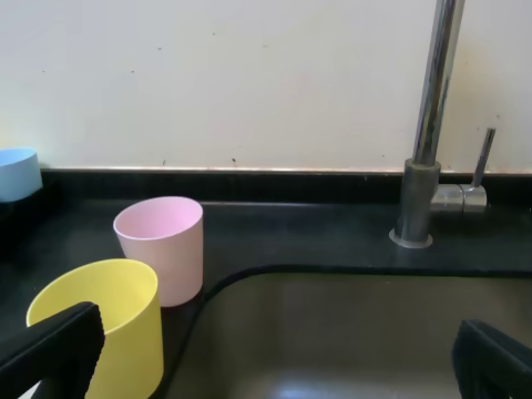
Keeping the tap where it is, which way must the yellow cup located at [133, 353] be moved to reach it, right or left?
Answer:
right
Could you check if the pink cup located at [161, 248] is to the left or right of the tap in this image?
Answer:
left
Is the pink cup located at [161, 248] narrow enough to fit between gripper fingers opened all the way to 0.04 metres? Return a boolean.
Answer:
false
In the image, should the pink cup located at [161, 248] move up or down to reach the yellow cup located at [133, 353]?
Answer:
down
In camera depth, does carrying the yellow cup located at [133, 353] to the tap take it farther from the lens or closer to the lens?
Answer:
farther
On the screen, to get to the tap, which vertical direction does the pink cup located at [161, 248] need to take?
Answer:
up
